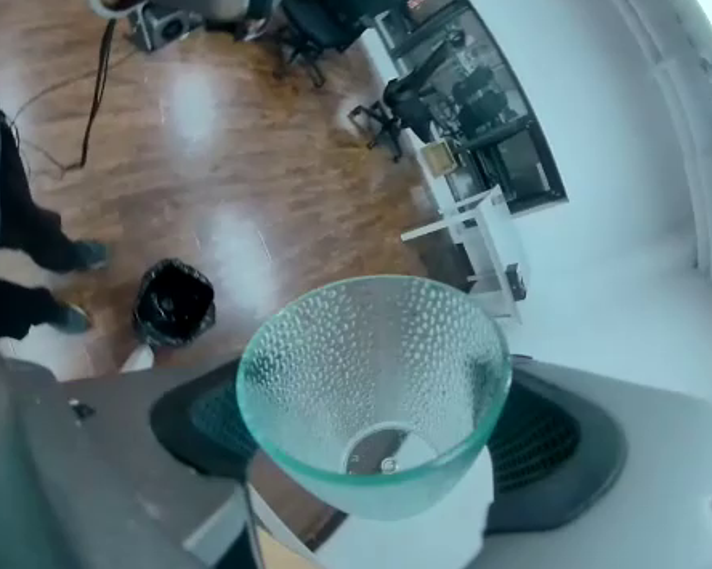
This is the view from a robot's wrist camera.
Question: When you look at this picture and think about how far things are from the camera, which would you say is nearer, the point at x=323, y=88 or the point at x=478, y=162?
a: the point at x=478, y=162
b: the point at x=323, y=88
Answer: b

Question: How far does the point at x=323, y=88 sit from the point at x=456, y=225?
a: 2.02 m
b: 3.30 m
Answer: a

Question: What's the 3D distance the point at x=547, y=191 to the point at x=512, y=45?
a: 6.86 m
b: 1.56 m
c: 3.27 m
Answer: b

Question: How far would I have to move to get from the point at x=478, y=162 to the point at x=241, y=90 in a straight line?
a: 2.51 m
b: 5.18 m
c: 10.68 m
Answer: a

Question: Depth-wise, the point at x=244, y=42 or the point at x=512, y=45: which comes first?
a: the point at x=244, y=42
b: the point at x=512, y=45
Answer: a

Question: How far off is the point at x=547, y=191 from whoever took this picture?
a: 6.09 m
b: 3.46 m
c: 1.97 m
Answer: c

Question: Camera distance of the point at x=456, y=225?
a: 2.61 m
b: 4.08 m
c: 1.67 m
Answer: a

Question: Say the depth of the point at x=241, y=90.
a: 1.13 m
b: 0.80 m
Answer: a

